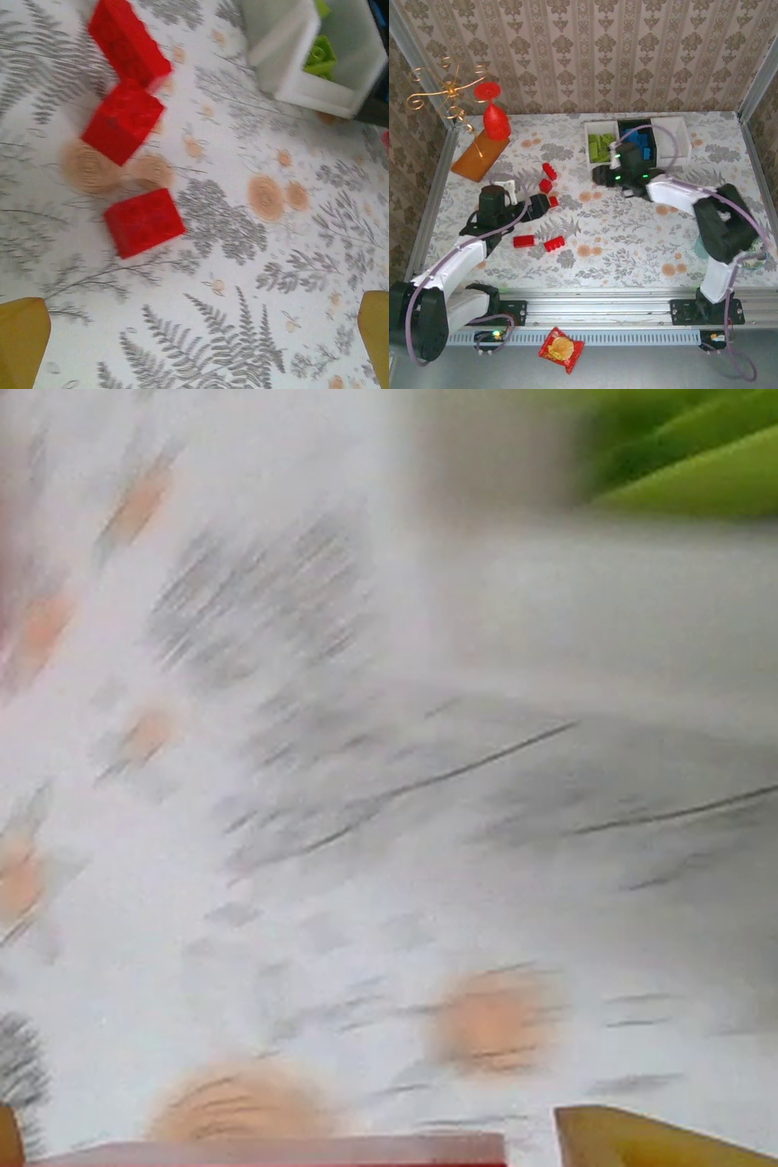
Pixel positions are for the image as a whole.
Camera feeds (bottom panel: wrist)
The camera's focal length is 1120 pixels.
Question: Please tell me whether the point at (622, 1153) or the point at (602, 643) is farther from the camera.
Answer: the point at (602, 643)

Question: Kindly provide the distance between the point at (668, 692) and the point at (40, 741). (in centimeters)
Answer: 13.7 cm

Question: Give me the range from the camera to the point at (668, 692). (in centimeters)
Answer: 15.6 cm

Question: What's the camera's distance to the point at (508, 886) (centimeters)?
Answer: 19.0 cm

